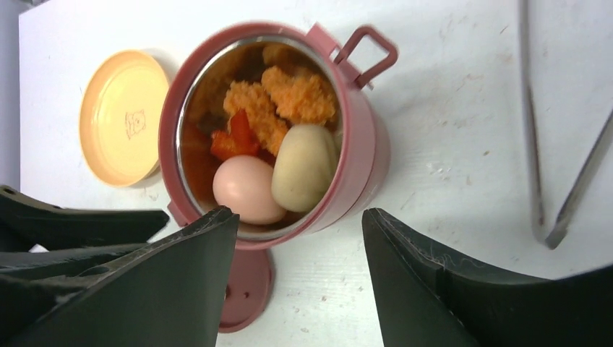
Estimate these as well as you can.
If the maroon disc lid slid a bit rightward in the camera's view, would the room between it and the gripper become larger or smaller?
smaller
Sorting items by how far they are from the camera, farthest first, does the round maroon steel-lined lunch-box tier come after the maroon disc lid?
yes
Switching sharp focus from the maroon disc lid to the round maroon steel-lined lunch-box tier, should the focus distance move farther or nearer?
nearer
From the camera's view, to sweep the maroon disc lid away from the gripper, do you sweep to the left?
yes
